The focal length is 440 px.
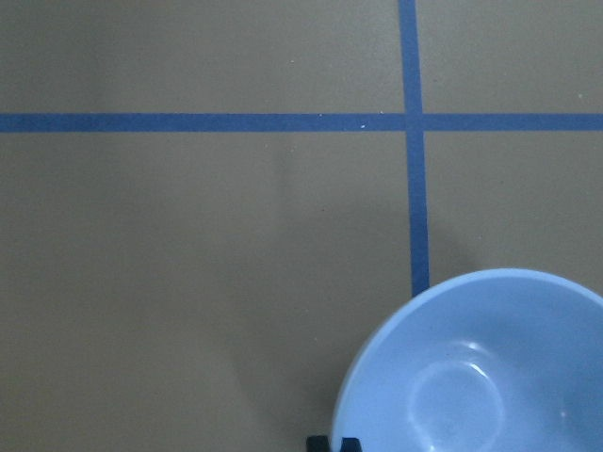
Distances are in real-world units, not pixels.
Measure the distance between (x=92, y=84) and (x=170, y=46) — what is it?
45mm

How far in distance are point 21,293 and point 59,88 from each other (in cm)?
10.6

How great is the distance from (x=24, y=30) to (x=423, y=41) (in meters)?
0.212

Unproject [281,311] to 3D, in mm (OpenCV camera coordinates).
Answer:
(-10, 43, 224)

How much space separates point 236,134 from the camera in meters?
0.228

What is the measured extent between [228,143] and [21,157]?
10.5cm

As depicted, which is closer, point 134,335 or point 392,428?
point 392,428

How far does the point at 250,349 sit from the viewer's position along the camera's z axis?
0.223 m

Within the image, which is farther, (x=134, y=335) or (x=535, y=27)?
(x=535, y=27)

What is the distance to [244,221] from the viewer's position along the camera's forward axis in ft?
0.740

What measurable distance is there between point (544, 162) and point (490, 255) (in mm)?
60

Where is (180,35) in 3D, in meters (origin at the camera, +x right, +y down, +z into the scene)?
(-0.064, -0.101, 0.230)

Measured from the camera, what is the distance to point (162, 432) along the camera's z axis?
0.219 m

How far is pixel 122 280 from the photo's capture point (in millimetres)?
222

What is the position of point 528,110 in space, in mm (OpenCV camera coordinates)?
(125, -65, 241)

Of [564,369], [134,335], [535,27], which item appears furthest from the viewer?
[535,27]

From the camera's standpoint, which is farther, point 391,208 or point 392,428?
point 391,208

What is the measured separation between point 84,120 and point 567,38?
10.57 inches

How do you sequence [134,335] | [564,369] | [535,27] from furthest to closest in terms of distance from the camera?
[535,27] → [134,335] → [564,369]

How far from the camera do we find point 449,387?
0.207 metres

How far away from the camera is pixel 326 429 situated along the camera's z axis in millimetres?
225

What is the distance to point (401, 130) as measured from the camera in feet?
0.771

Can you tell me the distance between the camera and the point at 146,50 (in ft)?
0.750
